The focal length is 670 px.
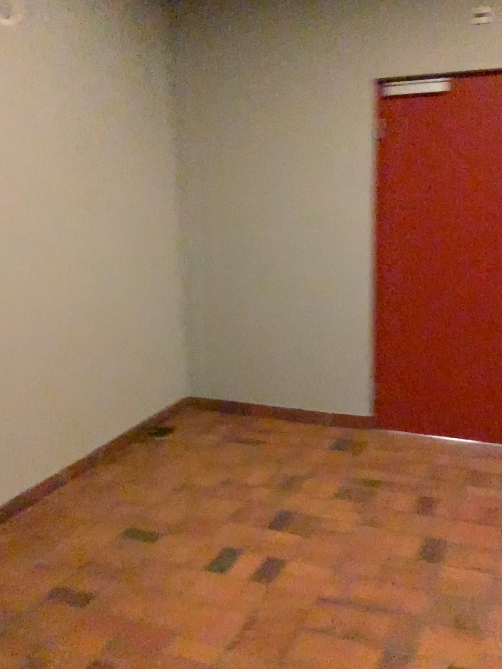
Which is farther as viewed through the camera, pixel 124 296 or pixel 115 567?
pixel 124 296

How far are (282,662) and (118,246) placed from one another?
8.28 ft

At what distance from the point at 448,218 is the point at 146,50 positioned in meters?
2.13

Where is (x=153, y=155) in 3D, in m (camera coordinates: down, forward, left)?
(-1.14, 4.26, 0.62)

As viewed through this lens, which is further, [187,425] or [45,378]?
[187,425]

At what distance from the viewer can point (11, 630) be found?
2496mm

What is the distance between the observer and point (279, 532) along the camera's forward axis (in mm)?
3122

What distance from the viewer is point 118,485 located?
11.9ft

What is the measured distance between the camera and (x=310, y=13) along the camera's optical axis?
3.98 m

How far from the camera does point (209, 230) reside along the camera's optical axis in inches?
180

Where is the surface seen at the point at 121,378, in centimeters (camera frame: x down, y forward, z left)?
(27, 416, 80)

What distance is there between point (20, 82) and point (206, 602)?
251cm

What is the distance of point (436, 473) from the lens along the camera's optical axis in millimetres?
3715

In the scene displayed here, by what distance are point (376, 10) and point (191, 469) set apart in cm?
285

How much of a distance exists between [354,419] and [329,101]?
2.04 meters

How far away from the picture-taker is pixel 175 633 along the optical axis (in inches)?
96.2

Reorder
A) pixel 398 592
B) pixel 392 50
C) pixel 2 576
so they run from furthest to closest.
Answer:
1. pixel 392 50
2. pixel 2 576
3. pixel 398 592

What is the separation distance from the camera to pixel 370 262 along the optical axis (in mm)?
4180

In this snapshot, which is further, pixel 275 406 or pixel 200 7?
pixel 275 406

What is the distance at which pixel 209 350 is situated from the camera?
4.75 meters

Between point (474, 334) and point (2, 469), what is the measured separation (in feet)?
9.04

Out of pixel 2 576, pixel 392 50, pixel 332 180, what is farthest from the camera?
pixel 332 180

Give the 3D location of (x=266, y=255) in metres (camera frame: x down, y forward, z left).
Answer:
(-0.52, 4.46, -0.10)
